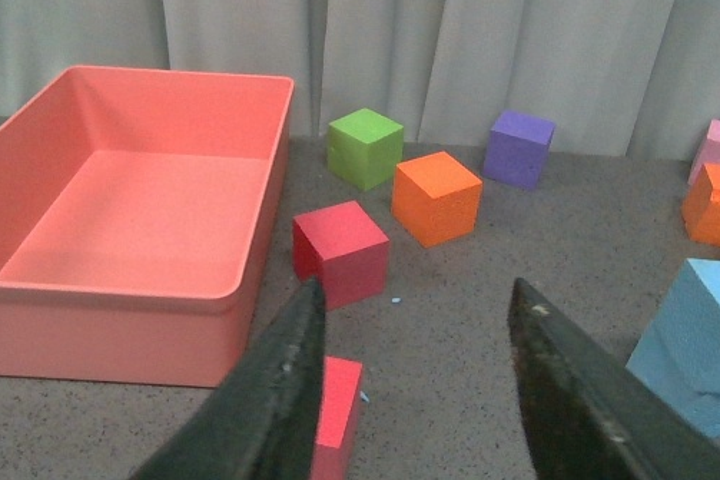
How far in the gripper's pointing direction does the block at (435, 191) lie beyond the fingertips?
0.377m.

does the gripper need to shift left to line up with the block at (435, 191)
Write 1 for yes and 0 for no.
0

